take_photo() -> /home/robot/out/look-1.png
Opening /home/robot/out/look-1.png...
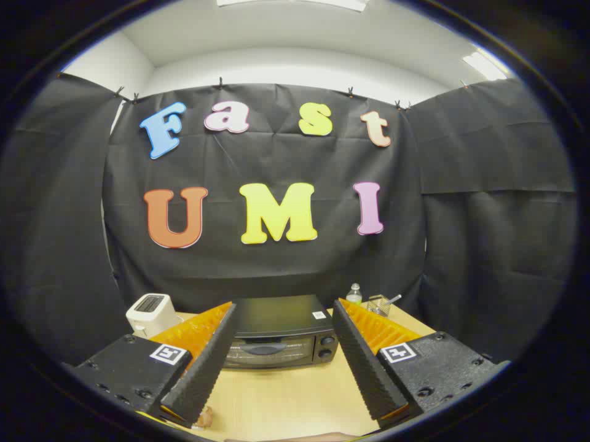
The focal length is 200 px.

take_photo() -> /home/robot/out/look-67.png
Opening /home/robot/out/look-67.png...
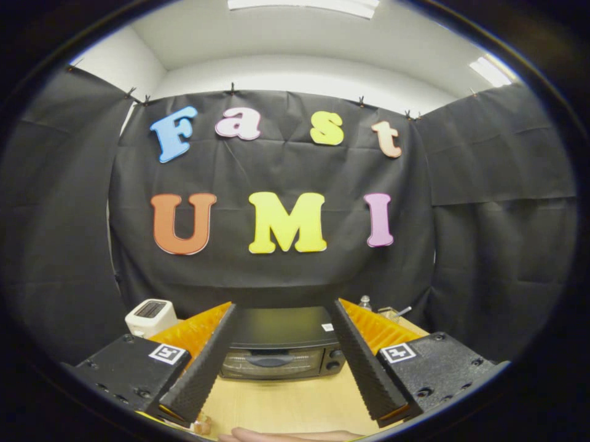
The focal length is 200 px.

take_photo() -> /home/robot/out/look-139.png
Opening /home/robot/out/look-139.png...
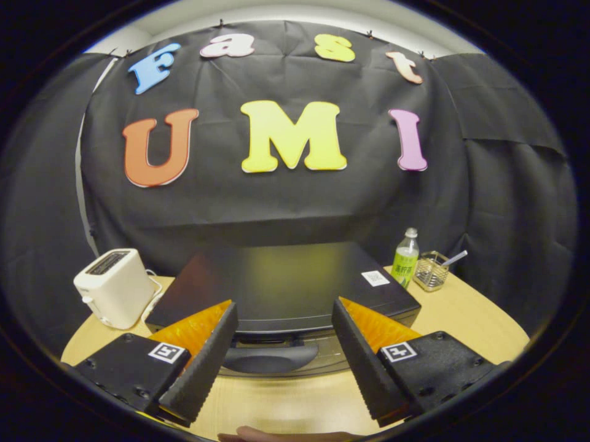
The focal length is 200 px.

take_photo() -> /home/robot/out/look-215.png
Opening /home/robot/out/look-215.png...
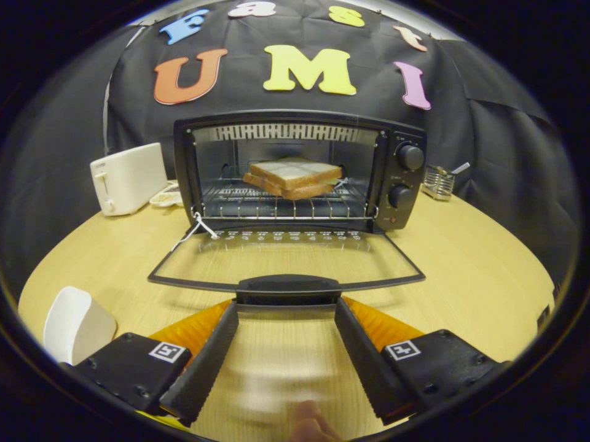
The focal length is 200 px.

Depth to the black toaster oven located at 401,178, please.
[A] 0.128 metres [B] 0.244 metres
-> [B] 0.244 metres
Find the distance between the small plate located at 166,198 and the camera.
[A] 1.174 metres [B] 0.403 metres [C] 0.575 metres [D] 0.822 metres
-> [B] 0.403 metres
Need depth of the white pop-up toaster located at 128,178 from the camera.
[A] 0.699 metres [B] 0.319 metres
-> [B] 0.319 metres
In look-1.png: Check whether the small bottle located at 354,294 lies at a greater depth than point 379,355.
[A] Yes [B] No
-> [A] Yes
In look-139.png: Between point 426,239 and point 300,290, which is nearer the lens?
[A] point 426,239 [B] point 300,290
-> [B] point 300,290
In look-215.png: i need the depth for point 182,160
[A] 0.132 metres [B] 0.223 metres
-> [B] 0.223 metres
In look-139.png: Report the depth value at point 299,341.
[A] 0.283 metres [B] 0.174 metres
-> [B] 0.174 metres
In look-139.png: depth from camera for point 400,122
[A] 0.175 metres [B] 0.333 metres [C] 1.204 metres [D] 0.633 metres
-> [D] 0.633 metres
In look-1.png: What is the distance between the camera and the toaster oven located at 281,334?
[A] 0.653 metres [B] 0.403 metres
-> [B] 0.403 metres
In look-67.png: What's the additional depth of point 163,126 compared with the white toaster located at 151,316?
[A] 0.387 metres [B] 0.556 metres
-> [A] 0.387 metres
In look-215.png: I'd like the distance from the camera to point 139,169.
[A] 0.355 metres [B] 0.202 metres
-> [A] 0.355 metres
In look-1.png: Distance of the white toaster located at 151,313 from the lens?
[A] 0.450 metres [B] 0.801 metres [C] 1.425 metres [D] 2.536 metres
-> [A] 0.450 metres
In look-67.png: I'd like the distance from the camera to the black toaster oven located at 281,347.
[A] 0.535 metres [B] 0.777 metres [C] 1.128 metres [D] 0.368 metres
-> [D] 0.368 metres
